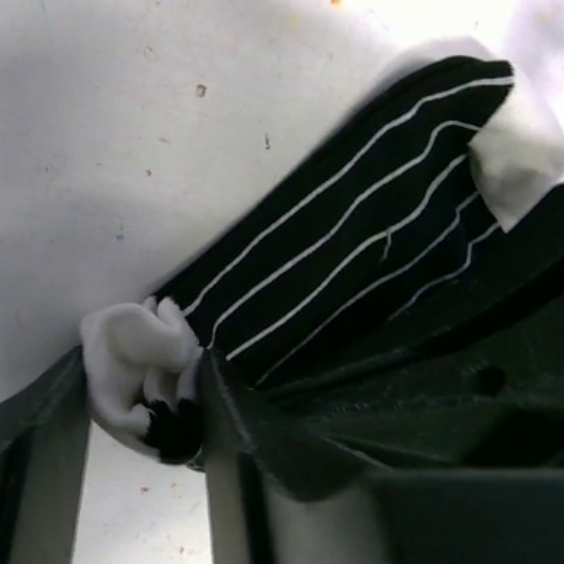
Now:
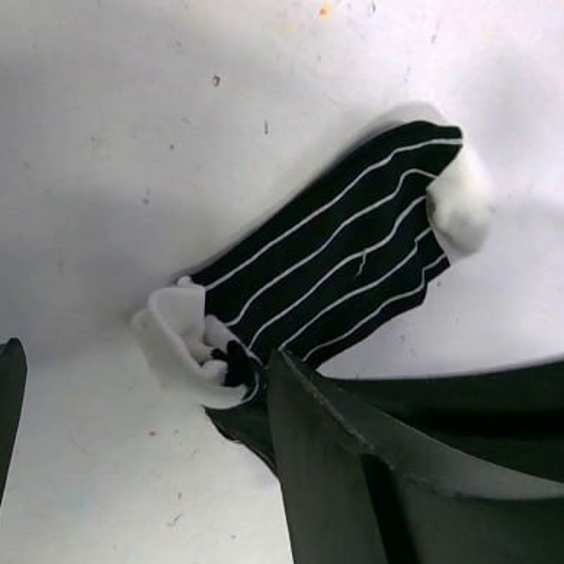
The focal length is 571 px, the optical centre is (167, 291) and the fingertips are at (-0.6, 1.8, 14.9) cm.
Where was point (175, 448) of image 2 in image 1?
[172, 502]
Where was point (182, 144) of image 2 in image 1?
[160, 168]
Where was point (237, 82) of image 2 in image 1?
[228, 89]
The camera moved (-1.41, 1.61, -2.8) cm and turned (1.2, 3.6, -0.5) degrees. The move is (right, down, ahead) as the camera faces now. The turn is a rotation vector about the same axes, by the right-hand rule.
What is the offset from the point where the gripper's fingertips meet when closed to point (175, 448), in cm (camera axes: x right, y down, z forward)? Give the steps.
In image 1: (172, 502)
Lens distortion: small
Corrected for the turn = (172, 502) rotated by (-1.2, -3.6, 0.5) degrees = (134, 516)
Shift in y = 516 − 448 = 68 px
Pixels from centre = 516 − 291 = 225 px
Depth = (focal length × move down − pixels from centre × move ahead) ÷ shift = (571 × 1.61 − 225 × (-2.8)) ÷ 68 = (919.31 − (-630)) ÷ 68 = 1549.31 ÷ 68 = 22.8 cm
Right of the camera = (x − centre x) × depth ÷ focal length = (175 − 167) × 22.8 ÷ 571 = 0.3 cm
Down from the camera = (y − centre y) × depth ÷ focal length = (448 − 291) × 22.8 ÷ 571 = 6.3 cm
From the fingertips = (right, down, depth) − fingertips = (0.3, 6.3, 22.8) − (-0.6, 1.8, 14.9) = (0.9, 4.5, 7.9) cm
Would the fingertips close on that exact spot? no
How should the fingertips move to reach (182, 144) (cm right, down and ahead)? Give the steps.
In image 1: (160, 168)
Lens distortion: small
Corrected for the turn = (160, 168) rotated by (-1.2, -3.6, 0.5) degrees = (125, 180)
Shift in x = 125 − 182 = -57 px
Pixels from centre = 125 − 167 = -42 px
Depth = (focal length × move right − pixels from centre × move ahead) ÷ shift = (571 × (-1.41) − (-42) × (-2.8)) ÷ (-57) = (-805.11 − 117.6) ÷ (-57) = -922.71 ÷ (-57) = 16.2 cm
Right of the camera = (x − centre x) × depth ÷ focal length = (182 − 167) × 16.2 ÷ 571 = 0.4 cm
Down from the camera = (y − centre y) × depth ÷ focal length = (144 − 291) × 16.2 ÷ 571 = -4.2 cm
From the fingertips = (right, down, depth) − fingertips = (0.4, -4.2, 16.2) − (-0.6, 1.8, 14.9) = (1.0, -6.0, 1.3) cm
Would the fingertips close on that exact spot? no
